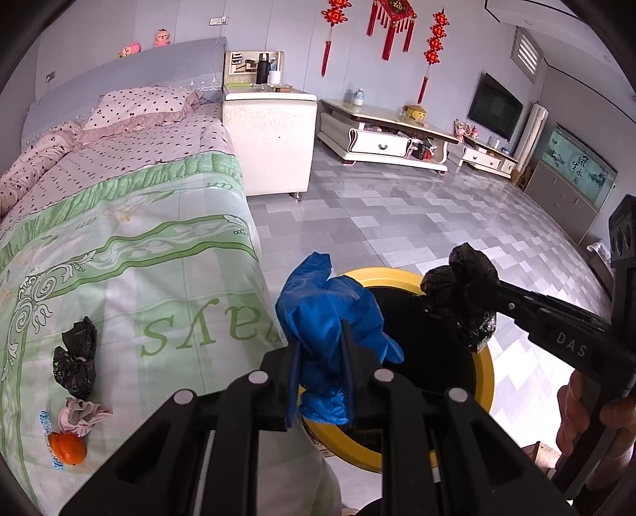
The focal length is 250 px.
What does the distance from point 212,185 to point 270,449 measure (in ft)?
1.65

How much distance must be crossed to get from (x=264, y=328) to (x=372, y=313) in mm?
199

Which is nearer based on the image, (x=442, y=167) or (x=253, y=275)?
(x=253, y=275)

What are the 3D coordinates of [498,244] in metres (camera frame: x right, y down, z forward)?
(1.373, -0.198, 1.483)

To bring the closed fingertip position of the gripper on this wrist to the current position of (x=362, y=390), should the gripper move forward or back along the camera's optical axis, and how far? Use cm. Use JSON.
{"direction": "back", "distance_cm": 5.6}

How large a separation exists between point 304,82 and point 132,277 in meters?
2.28

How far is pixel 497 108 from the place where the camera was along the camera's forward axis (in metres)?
2.36

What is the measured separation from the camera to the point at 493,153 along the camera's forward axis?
281.4 centimetres

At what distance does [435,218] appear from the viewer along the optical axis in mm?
1512

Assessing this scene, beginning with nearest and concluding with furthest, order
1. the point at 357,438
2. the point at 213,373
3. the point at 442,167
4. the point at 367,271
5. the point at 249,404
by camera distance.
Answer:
the point at 249,404 < the point at 357,438 < the point at 213,373 < the point at 367,271 < the point at 442,167

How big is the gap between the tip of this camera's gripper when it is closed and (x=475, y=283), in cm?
12.0

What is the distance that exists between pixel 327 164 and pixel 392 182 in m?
0.53

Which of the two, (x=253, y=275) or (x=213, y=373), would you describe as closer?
(x=213, y=373)

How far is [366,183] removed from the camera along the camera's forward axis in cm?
168.0

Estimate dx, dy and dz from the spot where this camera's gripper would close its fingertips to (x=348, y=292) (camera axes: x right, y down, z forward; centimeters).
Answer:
(1.7, -2.2, 0.7)

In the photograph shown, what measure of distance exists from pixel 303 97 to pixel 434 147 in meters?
1.79

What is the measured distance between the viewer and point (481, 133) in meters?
2.74

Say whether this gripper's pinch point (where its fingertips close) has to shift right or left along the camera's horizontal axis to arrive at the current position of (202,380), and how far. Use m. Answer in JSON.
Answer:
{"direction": "left", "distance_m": 0.122}

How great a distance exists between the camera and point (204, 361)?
234 mm

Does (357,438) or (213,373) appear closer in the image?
(357,438)

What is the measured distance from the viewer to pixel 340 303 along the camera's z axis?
126 mm

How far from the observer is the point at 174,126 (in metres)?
0.89

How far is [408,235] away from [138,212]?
1.27m

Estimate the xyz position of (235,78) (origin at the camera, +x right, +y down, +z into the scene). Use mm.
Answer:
(-617, -1437, 1331)

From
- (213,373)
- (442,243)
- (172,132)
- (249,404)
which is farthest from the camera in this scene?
(442,243)

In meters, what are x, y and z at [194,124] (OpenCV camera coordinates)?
(-0.582, -0.690, 0.893)

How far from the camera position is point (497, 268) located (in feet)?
4.15
